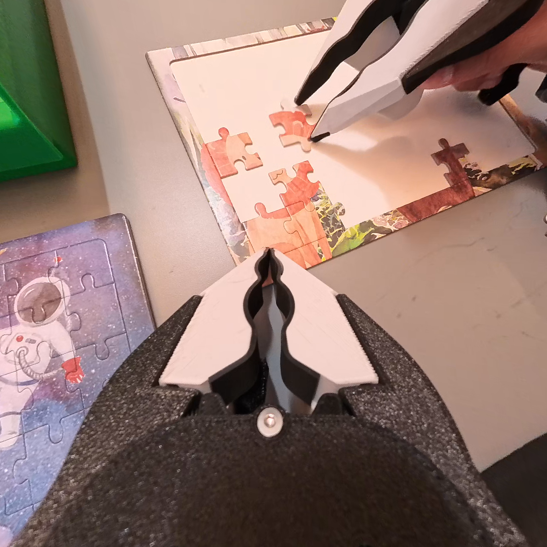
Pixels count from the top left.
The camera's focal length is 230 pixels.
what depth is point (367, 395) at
It's about 0.061 m away.
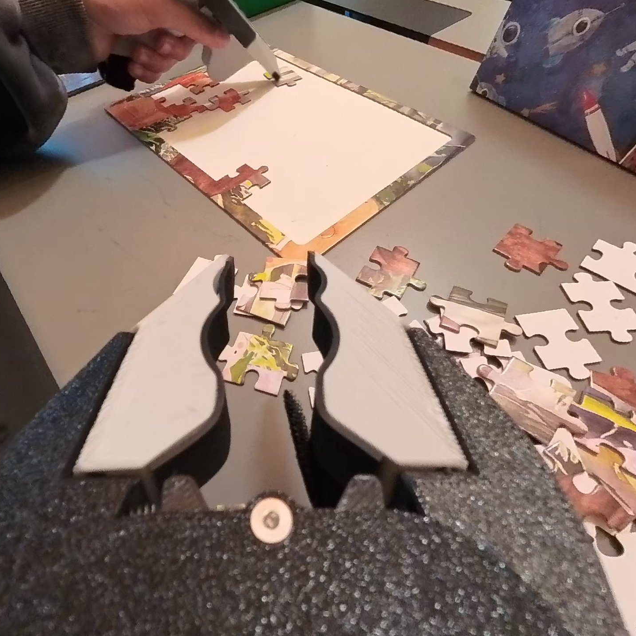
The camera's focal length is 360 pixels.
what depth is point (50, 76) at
It's about 0.243 m away.
